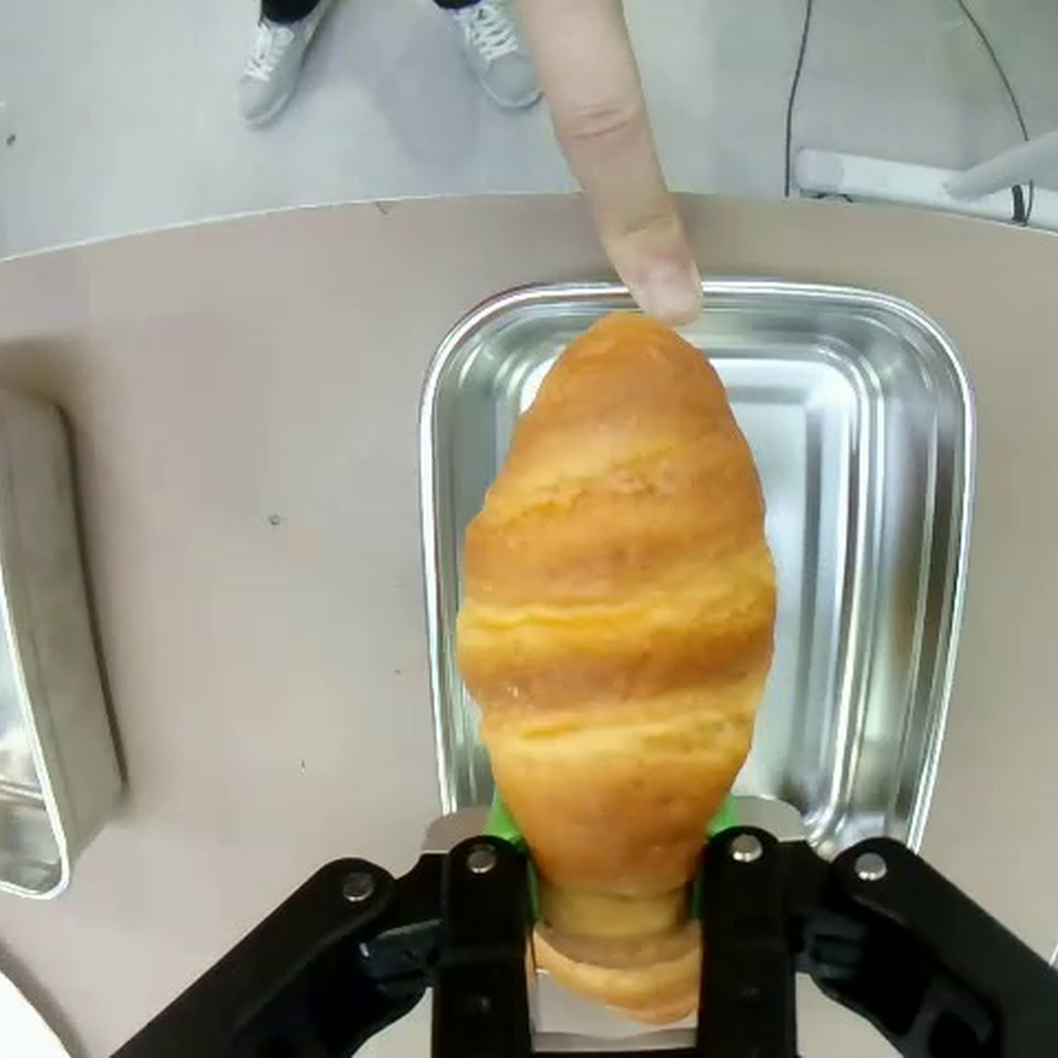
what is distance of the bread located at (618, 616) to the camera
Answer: roughly 113 mm
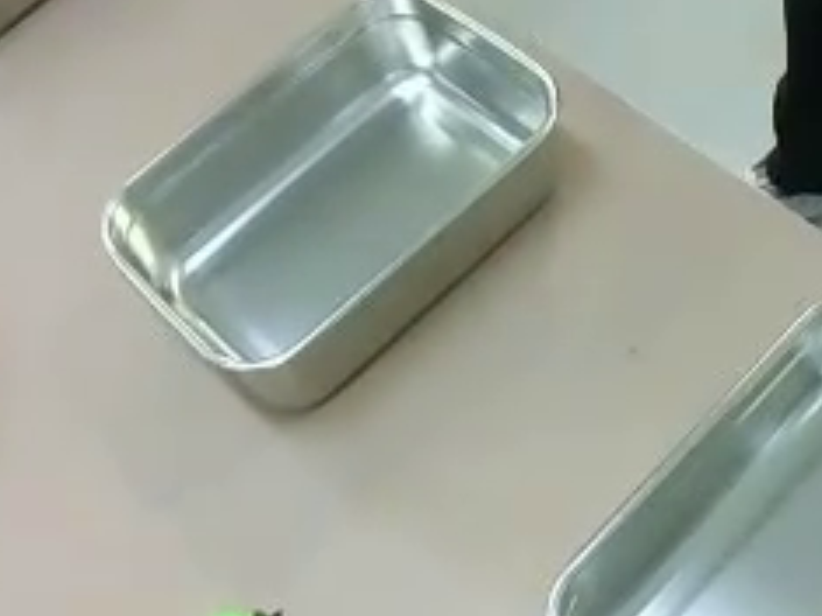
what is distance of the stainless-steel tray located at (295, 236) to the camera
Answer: roughly 566 mm
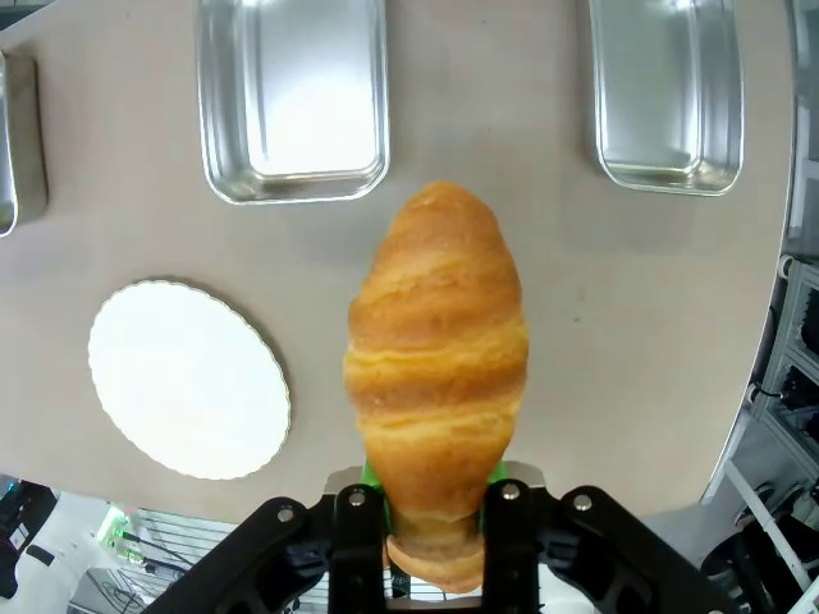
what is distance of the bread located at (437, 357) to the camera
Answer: roughly 115 mm
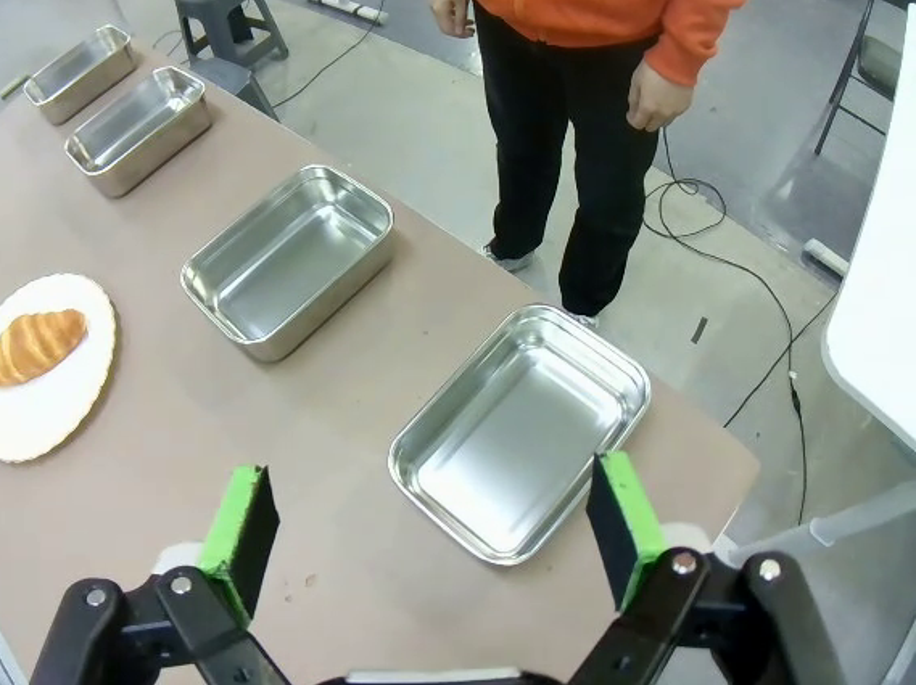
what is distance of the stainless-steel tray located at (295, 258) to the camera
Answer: roughly 570 mm
